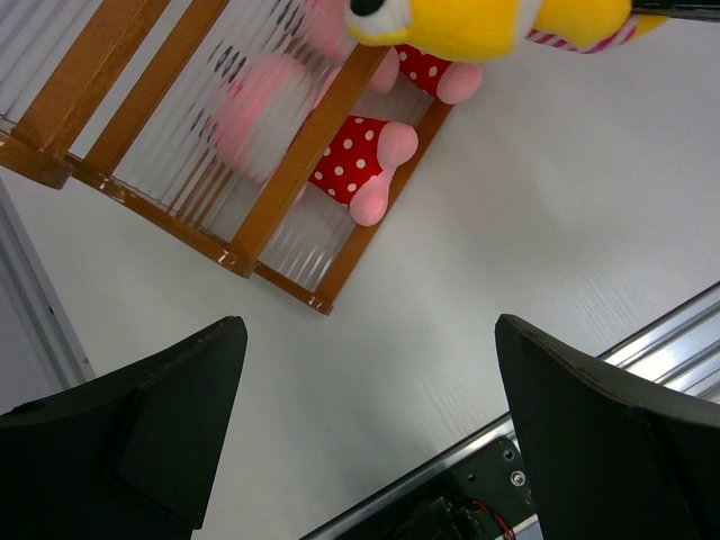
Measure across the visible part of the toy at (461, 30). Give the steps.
Physical span ~ 16.8 cm
Edges: (351, 30), (649, 30)
Span in the image = 649 - 351 = 298 px
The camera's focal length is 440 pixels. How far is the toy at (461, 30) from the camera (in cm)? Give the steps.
Depth = focal length * physical span / span in the image = 440 * 16.8 / 298 = 24.8 cm
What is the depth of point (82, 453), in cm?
6.8
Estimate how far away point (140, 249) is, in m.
0.461
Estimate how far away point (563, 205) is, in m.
0.439
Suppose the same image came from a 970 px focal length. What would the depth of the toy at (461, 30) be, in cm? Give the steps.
Depth = focal length * physical span / span in the image = 970 * 16.8 / 298 = 54.7 cm
